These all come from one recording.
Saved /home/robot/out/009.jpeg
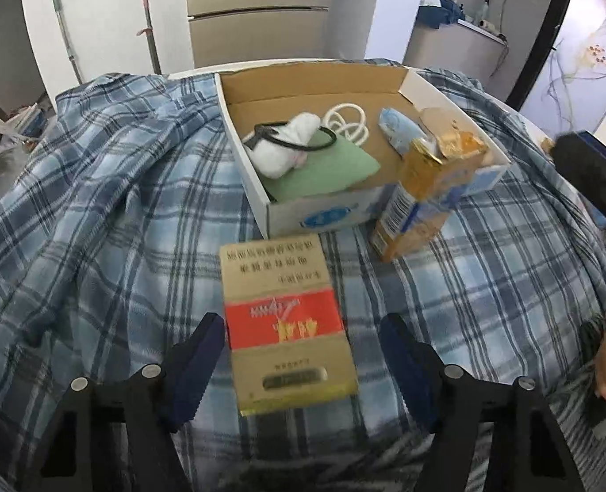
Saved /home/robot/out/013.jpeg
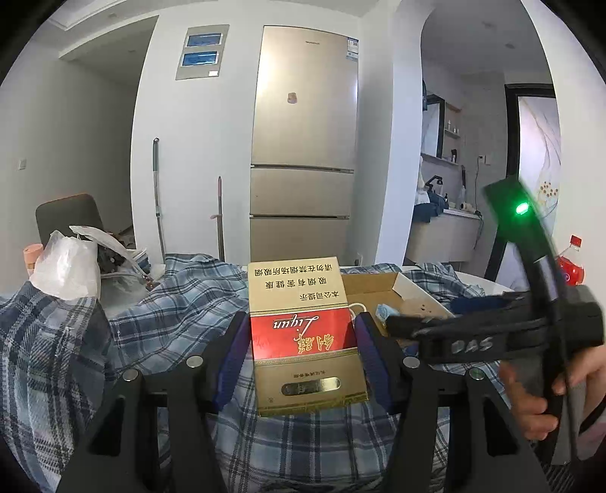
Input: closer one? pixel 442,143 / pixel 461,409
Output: pixel 461,409
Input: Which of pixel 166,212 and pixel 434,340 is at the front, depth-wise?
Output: Should be pixel 434,340.
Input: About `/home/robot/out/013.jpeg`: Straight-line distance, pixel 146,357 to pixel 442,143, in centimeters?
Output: They're about 236.2cm apart.
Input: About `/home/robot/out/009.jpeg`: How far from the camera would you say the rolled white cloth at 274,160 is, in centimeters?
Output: About 15.0cm from the camera.
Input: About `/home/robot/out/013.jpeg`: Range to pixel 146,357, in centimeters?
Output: Close to 20.1cm.
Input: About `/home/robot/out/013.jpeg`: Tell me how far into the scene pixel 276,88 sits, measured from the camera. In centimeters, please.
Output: I'd estimate 90.2cm.
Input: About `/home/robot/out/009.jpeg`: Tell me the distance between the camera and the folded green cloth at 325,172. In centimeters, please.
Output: About 16.1cm.
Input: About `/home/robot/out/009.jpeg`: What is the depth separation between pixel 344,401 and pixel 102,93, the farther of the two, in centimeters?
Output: The gap is 9.1cm.
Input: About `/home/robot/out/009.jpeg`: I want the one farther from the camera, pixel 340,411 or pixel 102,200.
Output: It would be pixel 102,200.
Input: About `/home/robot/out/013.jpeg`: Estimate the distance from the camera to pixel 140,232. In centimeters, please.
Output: 144.4cm, roughly.
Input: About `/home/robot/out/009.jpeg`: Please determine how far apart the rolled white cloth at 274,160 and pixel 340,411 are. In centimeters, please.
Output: approx 14.3cm
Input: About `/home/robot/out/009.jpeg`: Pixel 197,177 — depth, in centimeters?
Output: 19.4cm, roughly.
